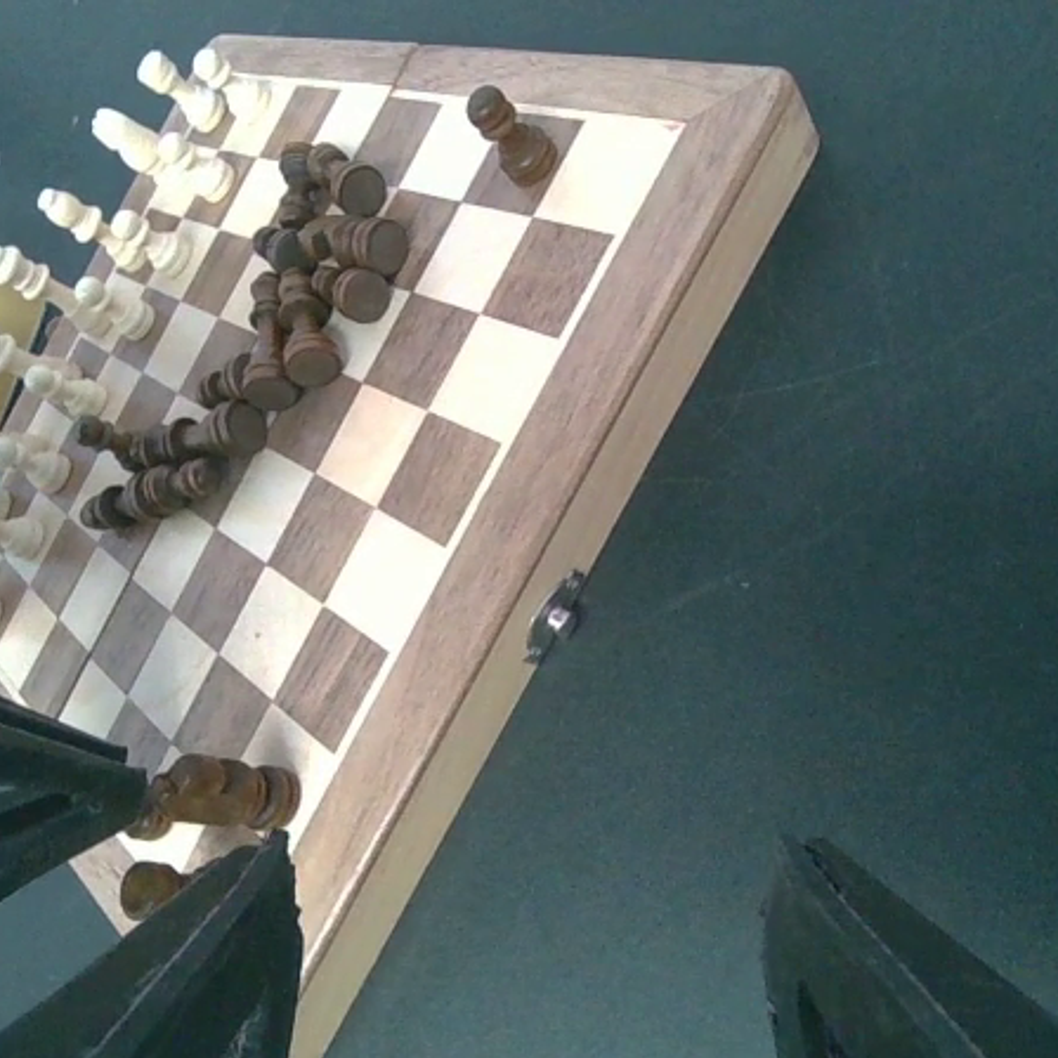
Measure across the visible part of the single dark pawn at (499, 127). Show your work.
Physical size ~ 2.9 cm
Edge pixels: (471, 99), (547, 175)
Size in pixels = sqrt((547 - 471)**2 + (175 - 99)**2) = 107 px
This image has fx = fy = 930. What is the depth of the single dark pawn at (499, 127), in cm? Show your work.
Distance = focal length * physical size / size in pixels = 930 * 2.9 / 107 = 25.2 cm
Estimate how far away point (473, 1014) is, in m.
0.225
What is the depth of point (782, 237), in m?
0.238
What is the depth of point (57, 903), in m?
0.325
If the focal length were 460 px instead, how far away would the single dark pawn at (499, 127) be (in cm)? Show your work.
Distance = focal length * physical size / size in pixels = 460 * 2.9 / 107 = 12.5 cm
